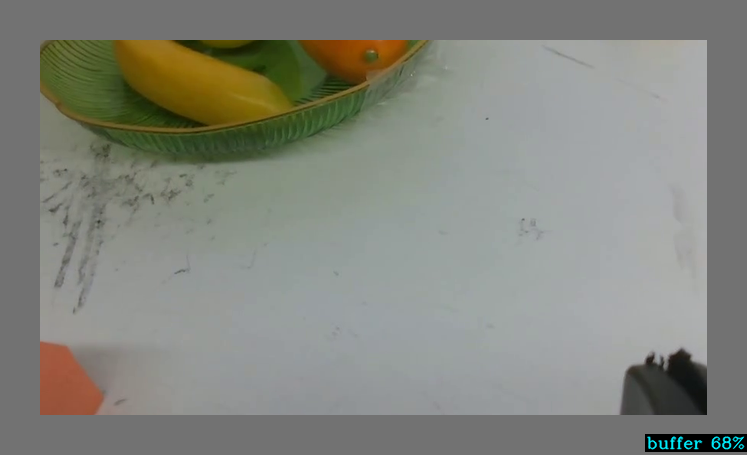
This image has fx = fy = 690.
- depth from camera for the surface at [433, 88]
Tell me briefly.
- About 415 mm.
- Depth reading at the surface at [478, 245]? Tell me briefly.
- Approximately 311 mm.
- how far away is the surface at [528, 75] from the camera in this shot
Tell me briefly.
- Depth: 411 mm.
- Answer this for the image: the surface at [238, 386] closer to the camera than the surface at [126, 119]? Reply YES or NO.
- YES
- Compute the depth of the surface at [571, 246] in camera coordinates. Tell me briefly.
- Looks like 302 mm.
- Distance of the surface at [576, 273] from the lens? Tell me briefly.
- 290 mm.
